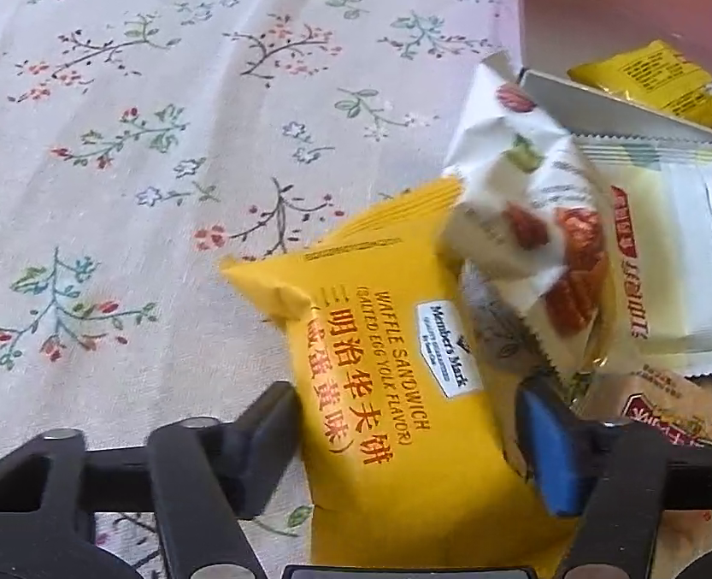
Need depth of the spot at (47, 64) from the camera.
0.25 m
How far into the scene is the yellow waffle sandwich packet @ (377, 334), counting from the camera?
0.13 m
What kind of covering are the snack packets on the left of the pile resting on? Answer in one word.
Tablecloth
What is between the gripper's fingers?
A yellow snack packet
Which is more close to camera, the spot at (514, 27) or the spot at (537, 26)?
the spot at (514, 27)
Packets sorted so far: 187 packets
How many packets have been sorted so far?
So far, 187 packets have been sorted.
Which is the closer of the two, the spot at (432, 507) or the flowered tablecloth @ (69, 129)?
the spot at (432, 507)
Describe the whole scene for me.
A black two-fingered gripper is reaching over a table covered with a white cloth printed with small flowers and twigs. Several wrapped snacks in different colours are bunched together toward the right. Part of a pinkish surface shows in the top right corner.
